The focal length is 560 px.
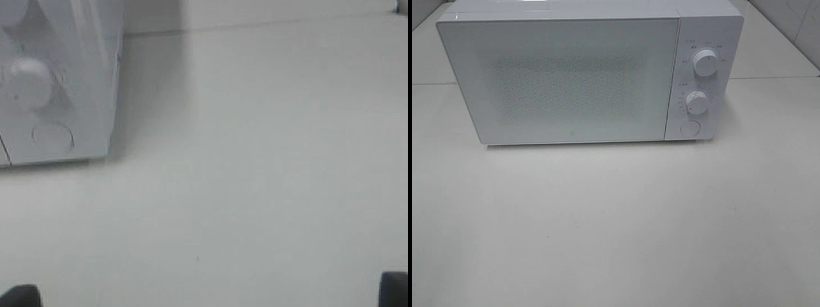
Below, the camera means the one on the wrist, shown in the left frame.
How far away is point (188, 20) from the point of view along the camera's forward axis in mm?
770

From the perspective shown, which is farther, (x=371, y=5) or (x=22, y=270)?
(x=371, y=5)

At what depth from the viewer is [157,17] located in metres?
0.776

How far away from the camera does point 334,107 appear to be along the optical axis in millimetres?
620

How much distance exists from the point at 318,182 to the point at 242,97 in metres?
0.155

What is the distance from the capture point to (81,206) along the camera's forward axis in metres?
0.508

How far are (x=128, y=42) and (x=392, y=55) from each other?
1.084 feet

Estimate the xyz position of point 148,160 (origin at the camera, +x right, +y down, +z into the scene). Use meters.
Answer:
(-0.055, 0.007, 0.555)

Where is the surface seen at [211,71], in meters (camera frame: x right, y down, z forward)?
(0.009, -0.098, 0.676)

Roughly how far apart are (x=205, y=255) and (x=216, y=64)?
11.62 inches

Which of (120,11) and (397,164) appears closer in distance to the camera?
(397,164)

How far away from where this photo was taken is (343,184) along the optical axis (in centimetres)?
52.7

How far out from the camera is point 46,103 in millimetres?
480

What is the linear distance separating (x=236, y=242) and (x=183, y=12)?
417 millimetres

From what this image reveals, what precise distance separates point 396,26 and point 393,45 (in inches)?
1.91

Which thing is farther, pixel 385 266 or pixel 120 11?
pixel 120 11

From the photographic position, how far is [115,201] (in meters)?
0.512

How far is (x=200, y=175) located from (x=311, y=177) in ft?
0.348

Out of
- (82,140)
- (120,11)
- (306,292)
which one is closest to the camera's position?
(306,292)

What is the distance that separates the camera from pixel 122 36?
0.726m

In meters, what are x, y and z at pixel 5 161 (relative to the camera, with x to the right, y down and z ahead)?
(-0.188, 0.008, 0.535)

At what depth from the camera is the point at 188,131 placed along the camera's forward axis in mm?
588

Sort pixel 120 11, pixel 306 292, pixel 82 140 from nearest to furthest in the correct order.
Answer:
pixel 306 292
pixel 82 140
pixel 120 11
